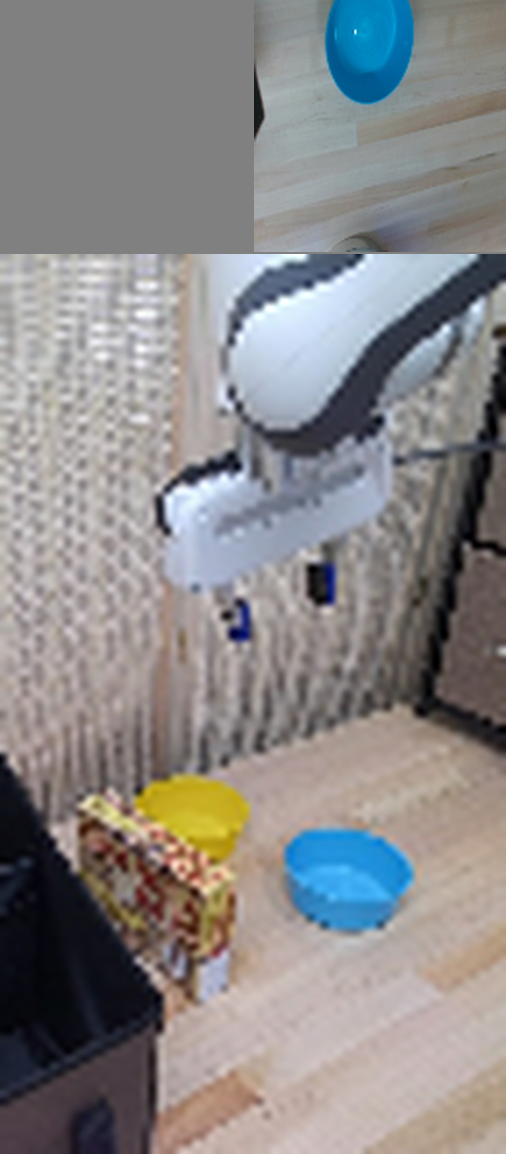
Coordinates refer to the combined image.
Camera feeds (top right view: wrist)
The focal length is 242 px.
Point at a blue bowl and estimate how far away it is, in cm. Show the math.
Location: (369, 48)
Edges: (325, 52), (410, 52)
Apparent size = 410 - 325 = 85 px
Real size ~ 11.0 cm
Depth = focal length * real size / apparent size = 242 * 11.0 / 85 = 31.3 cm
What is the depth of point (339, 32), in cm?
31.6
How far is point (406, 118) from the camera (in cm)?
38.7
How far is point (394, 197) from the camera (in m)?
0.440
